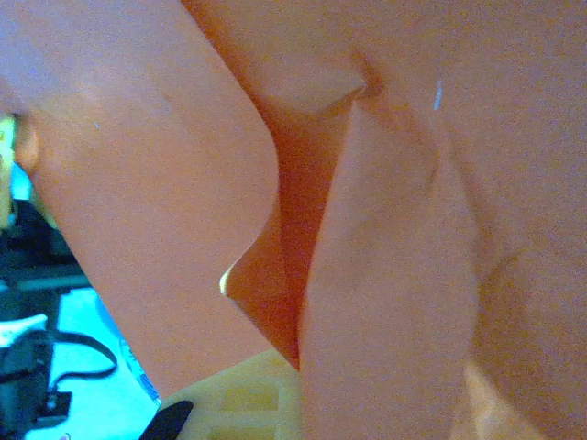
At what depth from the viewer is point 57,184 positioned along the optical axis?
0.654ft

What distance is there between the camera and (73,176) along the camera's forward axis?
0.195m

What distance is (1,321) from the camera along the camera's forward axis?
0.647 ft
